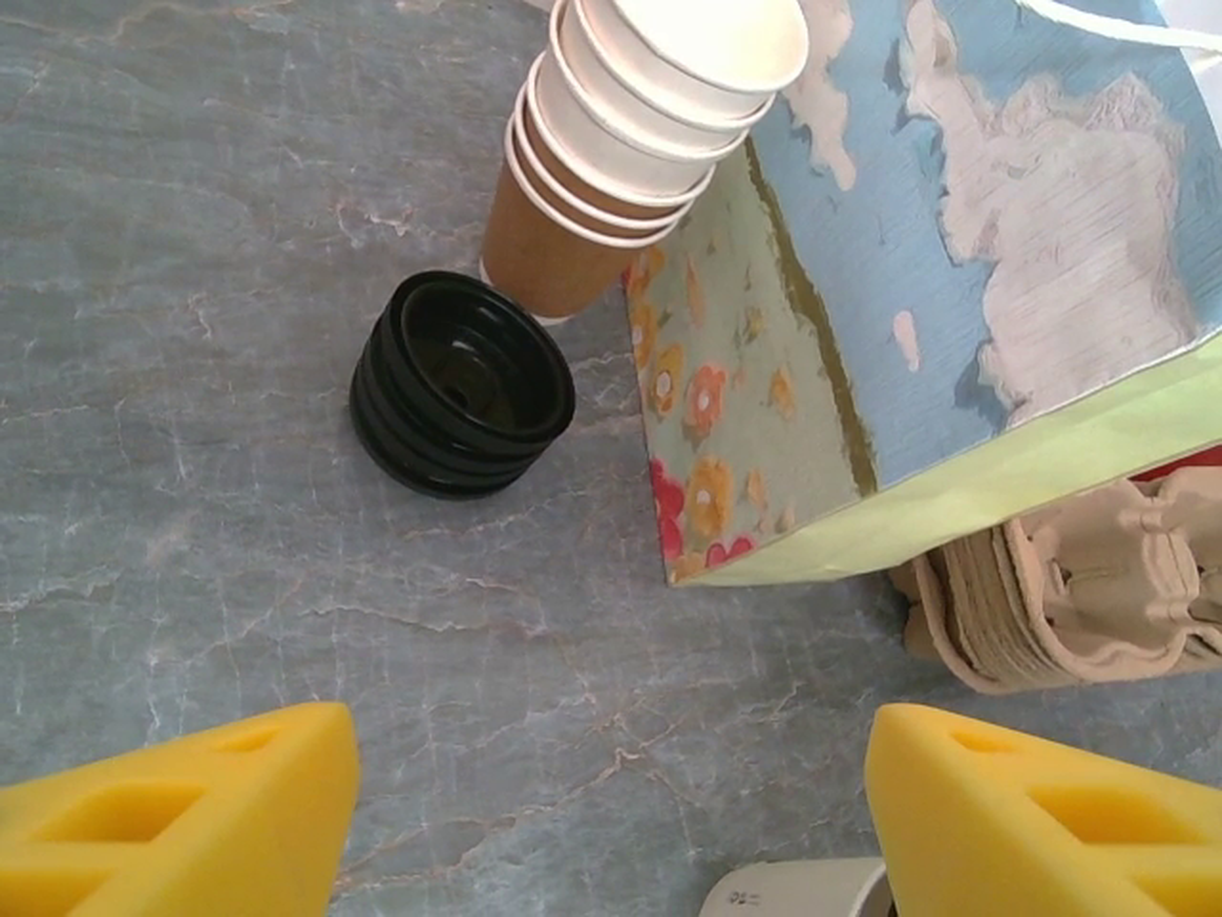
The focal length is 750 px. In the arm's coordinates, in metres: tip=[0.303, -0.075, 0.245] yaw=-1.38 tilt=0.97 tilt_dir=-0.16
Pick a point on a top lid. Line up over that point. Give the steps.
Top lid: at (745, 46)
Where the gripper would land: (345, 782)
Error right in the picture ≈ 0.075 m
Error up in the picture ≈ 0.226 m
Picture right, in the arm's axes = (cos(yaw), sin(yaw)) = (cos(-1.38), sin(-1.38)) = (0.190, -0.982)
Picture up, in the arm's axes = (-sin(yaw), cos(yaw)) = (0.982, 0.190)
Move = error right × picture right + error up × picture up = 0.075 × (0.190, -0.982) + 0.226 × (0.982, 0.190) = (0.236, -0.031) m
Goal = tip + move = (0.303, -0.075) + (0.236, -0.031) = (0.539, -0.106) m
Length of the move = √(0.236² + (-0.031)²) = 0.238 m
Lined up to begin with (within 0.02 m)? 0.238 ≥ 0.02, so no
